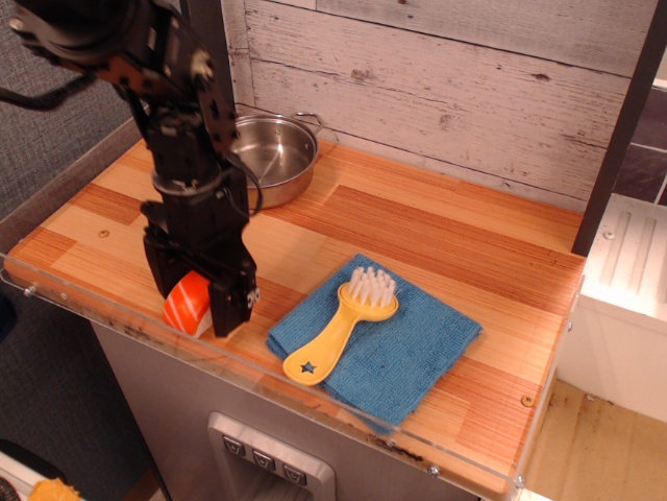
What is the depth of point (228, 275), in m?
0.39
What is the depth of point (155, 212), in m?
0.41
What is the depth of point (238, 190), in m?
0.39
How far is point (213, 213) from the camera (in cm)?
38.4
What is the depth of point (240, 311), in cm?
42.1
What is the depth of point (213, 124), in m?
0.34
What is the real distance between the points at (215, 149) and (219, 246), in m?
0.07
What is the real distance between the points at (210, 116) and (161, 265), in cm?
13.4
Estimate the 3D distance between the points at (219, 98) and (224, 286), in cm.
11.2
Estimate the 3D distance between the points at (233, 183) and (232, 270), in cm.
5.4
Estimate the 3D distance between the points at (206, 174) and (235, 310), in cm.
9.7
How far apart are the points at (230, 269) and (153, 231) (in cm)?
7.8
